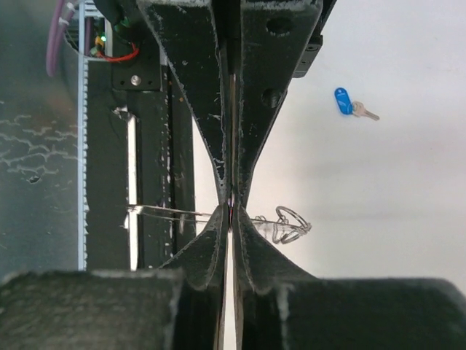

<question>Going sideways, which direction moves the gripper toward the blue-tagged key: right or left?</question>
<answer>right</answer>
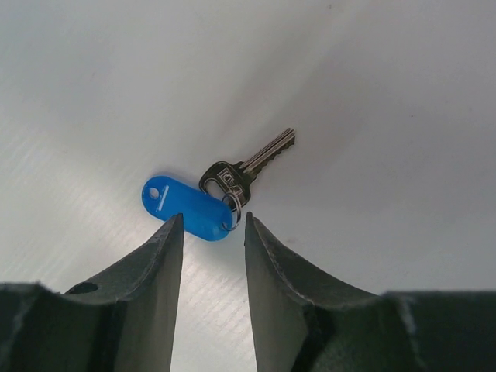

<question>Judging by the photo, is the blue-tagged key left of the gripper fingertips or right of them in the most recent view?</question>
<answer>left</answer>
